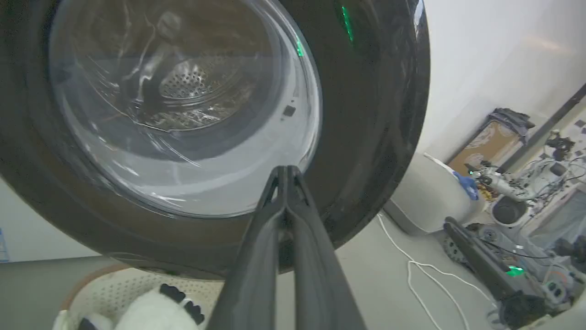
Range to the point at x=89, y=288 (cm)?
36.0 cm

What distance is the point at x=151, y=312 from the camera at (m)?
0.382 m

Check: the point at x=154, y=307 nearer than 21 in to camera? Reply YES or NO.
YES

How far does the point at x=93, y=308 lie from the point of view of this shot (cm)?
38.9 cm

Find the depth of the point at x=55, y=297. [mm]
405 mm

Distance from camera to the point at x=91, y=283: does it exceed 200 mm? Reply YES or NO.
YES

